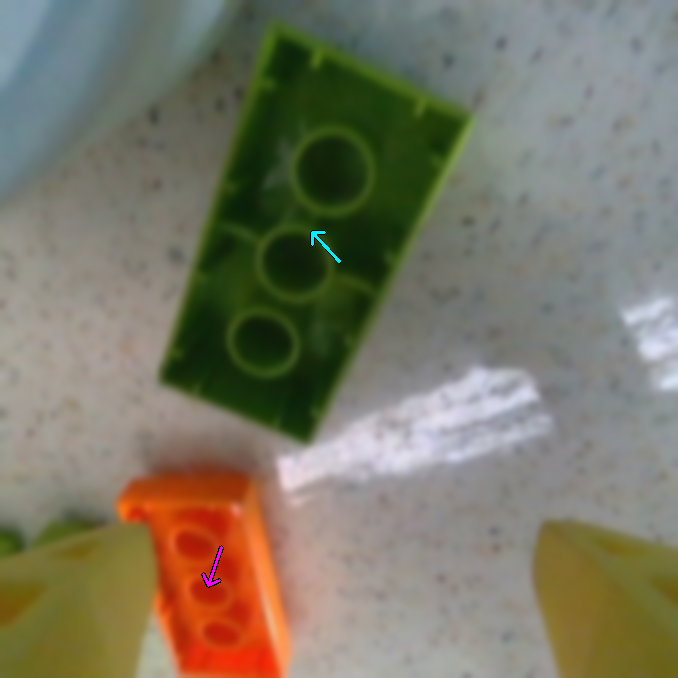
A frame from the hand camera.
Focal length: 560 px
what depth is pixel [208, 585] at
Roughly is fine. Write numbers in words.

fourteen centimetres

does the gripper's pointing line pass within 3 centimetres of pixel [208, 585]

nope

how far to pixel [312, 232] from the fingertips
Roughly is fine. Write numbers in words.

five centimetres

